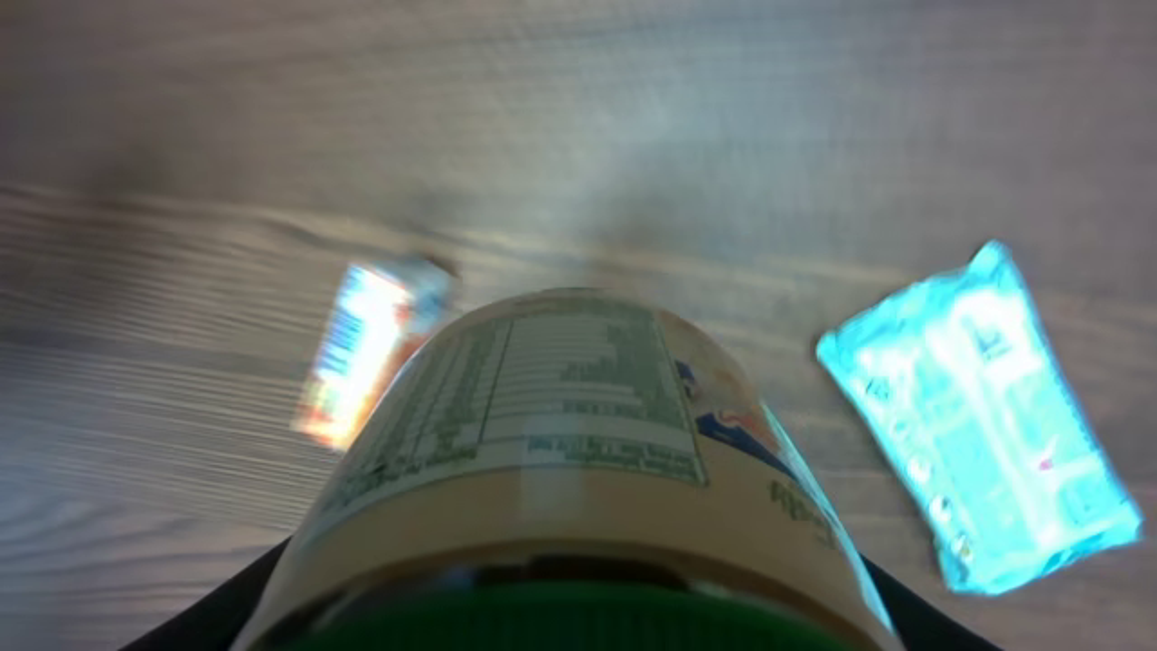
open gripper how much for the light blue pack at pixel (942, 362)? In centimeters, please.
around 7.2 cm

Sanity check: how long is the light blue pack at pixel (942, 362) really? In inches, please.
around 4.9 in

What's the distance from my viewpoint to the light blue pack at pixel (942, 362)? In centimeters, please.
around 23.0 cm

